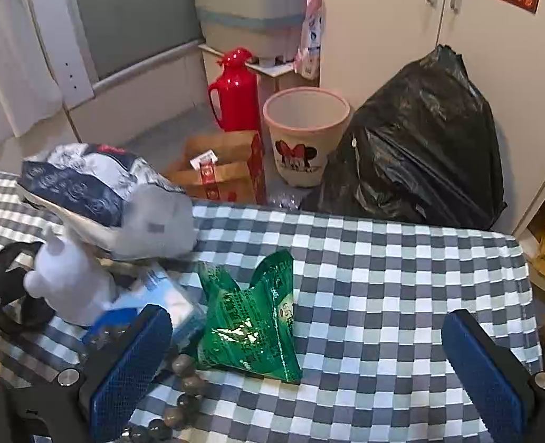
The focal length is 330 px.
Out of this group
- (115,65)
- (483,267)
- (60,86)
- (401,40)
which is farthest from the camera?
(115,65)

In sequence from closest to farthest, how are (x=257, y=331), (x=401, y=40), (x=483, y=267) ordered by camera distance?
(x=257, y=331)
(x=483, y=267)
(x=401, y=40)

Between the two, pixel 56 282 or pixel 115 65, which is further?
pixel 115 65

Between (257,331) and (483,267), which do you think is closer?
(257,331)

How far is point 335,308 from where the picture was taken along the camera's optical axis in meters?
0.18

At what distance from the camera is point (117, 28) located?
3.062ft

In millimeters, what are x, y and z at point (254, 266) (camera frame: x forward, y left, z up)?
(206, 12, -28)

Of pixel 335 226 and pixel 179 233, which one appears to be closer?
pixel 179 233

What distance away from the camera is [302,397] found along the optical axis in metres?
0.15

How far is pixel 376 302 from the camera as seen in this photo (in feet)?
0.59

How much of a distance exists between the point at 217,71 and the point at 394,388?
123.7 centimetres

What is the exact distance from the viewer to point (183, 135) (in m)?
1.22

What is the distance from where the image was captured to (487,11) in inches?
16.22

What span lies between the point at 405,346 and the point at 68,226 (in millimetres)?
204

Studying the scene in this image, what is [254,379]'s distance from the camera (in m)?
0.16

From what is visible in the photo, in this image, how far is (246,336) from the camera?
0.15 m

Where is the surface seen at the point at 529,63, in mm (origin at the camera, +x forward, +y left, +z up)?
(403, -459, 290)

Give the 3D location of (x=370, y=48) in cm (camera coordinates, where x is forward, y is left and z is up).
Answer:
(69.4, -23.1, 42.4)

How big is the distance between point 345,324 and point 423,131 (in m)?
0.51

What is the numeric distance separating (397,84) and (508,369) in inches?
25.26

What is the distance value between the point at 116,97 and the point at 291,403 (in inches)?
49.72

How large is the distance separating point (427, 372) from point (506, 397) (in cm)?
10.2

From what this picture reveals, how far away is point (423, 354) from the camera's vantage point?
0.16 metres
